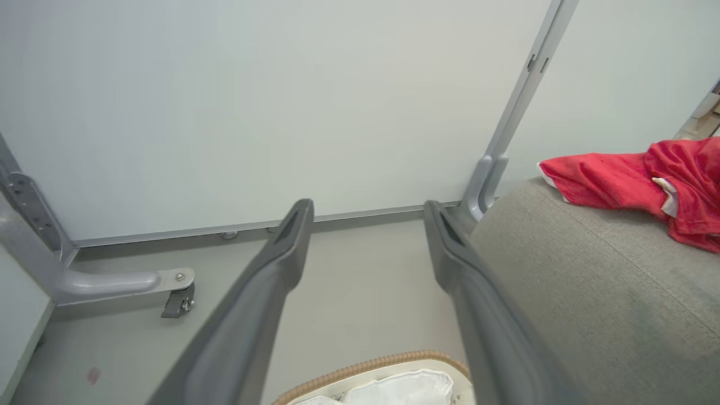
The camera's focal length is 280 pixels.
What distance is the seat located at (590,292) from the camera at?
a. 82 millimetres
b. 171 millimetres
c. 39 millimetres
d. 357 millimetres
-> d. 357 millimetres
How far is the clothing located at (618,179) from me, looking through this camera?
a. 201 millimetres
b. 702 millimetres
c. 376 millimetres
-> c. 376 millimetres
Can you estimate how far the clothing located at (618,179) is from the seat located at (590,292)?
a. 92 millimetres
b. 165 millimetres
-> b. 165 millimetres
